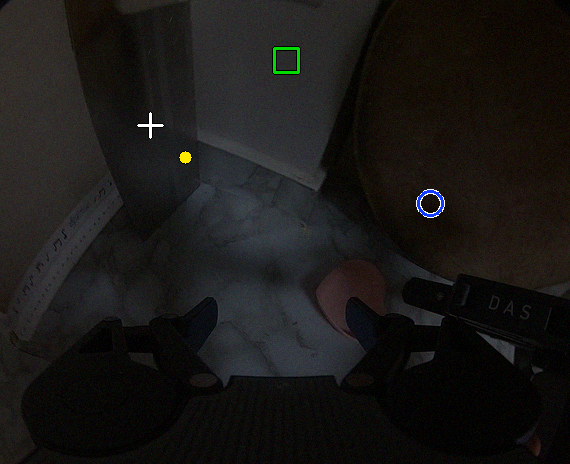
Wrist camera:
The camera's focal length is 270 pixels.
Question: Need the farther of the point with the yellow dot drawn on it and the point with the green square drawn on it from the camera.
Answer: point with the yellow dot drawn on it

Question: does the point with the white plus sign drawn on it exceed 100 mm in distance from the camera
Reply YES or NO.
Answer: YES

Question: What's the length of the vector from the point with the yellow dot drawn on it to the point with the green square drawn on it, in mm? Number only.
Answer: 131

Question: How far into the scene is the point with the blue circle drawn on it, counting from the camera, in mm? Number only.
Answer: 198

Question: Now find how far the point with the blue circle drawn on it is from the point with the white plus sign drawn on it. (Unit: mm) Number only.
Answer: 233

